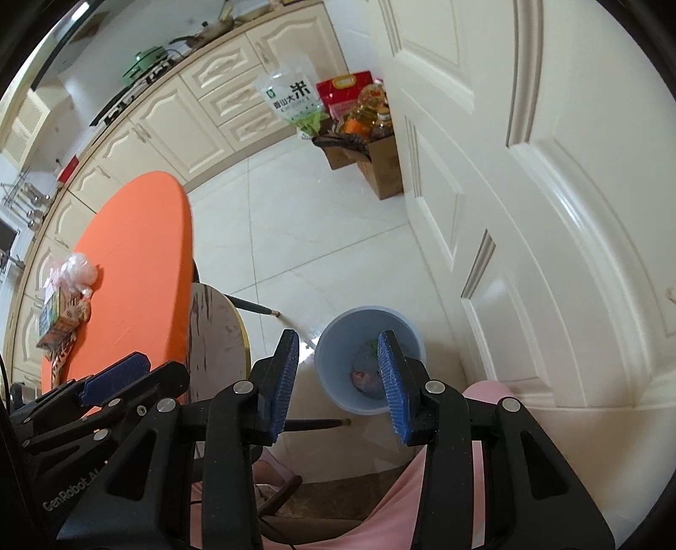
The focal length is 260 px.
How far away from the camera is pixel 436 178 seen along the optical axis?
0.48 meters

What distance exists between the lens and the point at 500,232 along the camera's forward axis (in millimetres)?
285

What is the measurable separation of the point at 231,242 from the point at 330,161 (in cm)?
63.5

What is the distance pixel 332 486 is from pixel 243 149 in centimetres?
181.7

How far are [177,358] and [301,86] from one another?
4.670 feet

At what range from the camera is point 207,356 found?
431mm

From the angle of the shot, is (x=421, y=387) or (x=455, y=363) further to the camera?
(x=455, y=363)

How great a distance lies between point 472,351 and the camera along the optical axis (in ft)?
1.89

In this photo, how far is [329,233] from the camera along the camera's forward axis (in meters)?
1.08

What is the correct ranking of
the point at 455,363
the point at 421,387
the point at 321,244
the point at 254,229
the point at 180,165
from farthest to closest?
the point at 180,165
the point at 254,229
the point at 321,244
the point at 455,363
the point at 421,387

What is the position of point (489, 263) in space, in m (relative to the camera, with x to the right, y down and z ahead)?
(0.245, -0.019, 0.372)

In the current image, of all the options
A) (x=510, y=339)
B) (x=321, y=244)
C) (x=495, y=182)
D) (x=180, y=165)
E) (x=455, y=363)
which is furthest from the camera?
(x=180, y=165)

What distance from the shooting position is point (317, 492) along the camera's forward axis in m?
0.65

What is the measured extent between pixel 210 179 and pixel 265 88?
2.489ft

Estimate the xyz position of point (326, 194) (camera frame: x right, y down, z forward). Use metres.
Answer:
(-0.053, -0.372, 1.172)

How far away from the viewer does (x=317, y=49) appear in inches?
39.64

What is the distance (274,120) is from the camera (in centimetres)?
135.4

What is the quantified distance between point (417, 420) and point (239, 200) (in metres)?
1.48

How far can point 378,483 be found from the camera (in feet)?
2.05

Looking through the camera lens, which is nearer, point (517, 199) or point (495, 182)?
point (517, 199)

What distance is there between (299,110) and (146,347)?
4.720ft

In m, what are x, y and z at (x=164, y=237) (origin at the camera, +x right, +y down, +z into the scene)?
(-0.173, -0.037, 0.217)

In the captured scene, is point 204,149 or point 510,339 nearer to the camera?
point 510,339
